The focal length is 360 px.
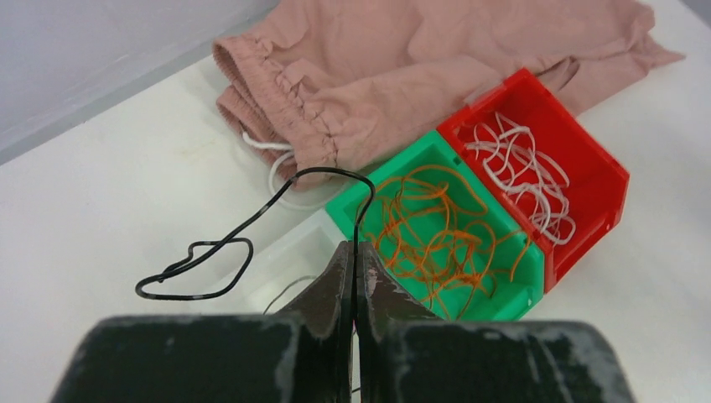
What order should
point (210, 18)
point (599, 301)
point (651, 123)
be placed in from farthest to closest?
point (651, 123) → point (210, 18) → point (599, 301)

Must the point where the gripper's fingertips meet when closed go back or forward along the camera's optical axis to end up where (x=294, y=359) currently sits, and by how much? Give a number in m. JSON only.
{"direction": "back", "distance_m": 0.117}

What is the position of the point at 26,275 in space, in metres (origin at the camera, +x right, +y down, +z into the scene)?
(-0.299, 0.065, 0.320)

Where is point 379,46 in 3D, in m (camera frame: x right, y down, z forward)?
(0.020, -0.174, 0.405)

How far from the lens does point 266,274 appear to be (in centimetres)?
29.8

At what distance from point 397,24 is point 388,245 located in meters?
0.254

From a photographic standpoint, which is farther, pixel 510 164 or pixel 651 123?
pixel 651 123

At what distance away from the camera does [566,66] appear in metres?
0.408

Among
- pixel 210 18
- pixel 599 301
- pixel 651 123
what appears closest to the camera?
pixel 599 301

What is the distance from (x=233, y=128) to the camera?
1.213 feet

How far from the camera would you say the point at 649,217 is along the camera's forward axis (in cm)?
40.2

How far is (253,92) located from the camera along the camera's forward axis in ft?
1.123

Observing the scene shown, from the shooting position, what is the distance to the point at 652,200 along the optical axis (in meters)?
0.409

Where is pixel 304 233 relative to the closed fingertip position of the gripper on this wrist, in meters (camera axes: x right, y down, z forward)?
(-0.041, 0.005, 0.130)

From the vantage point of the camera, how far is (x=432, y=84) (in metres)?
0.348

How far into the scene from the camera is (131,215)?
1.129 ft

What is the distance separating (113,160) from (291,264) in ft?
0.683

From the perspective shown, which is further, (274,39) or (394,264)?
(274,39)

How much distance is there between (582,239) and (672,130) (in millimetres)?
238

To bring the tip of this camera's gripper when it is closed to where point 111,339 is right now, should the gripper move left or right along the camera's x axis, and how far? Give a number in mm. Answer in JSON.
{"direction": "left", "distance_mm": 21}

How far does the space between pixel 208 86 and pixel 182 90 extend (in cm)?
2.7

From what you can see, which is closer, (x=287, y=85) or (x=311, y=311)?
(x=311, y=311)

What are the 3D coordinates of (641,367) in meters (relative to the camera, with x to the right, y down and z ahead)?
(0.278, 0.163, 0.355)

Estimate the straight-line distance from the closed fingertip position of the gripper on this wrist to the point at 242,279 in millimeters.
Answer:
152

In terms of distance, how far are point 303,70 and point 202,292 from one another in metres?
0.236

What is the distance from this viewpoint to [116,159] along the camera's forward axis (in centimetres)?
35.7

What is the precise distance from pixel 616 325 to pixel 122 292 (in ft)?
1.568
